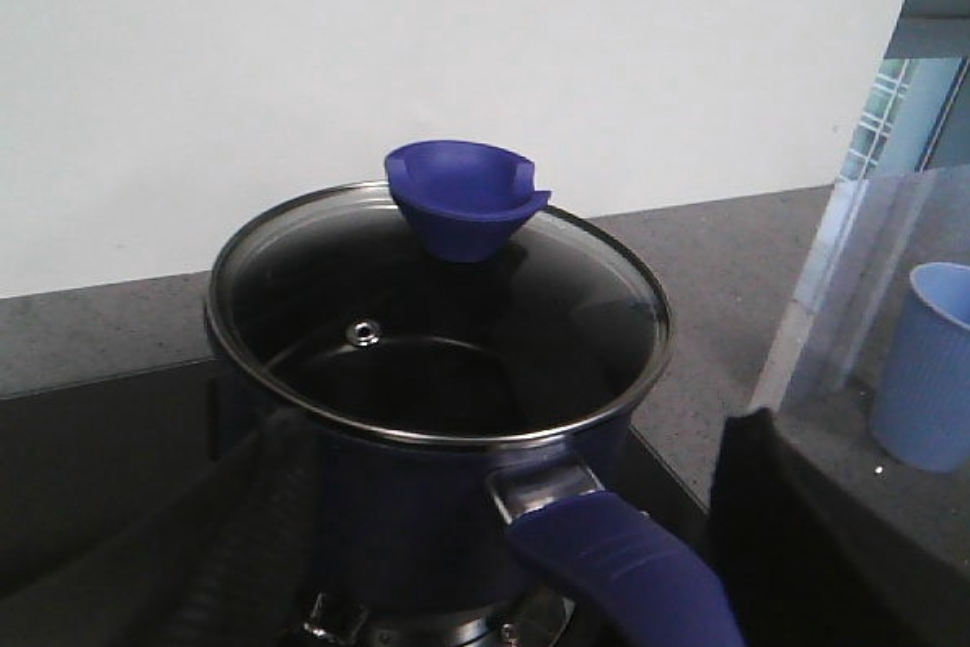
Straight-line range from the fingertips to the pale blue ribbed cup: 39.0 centimetres.
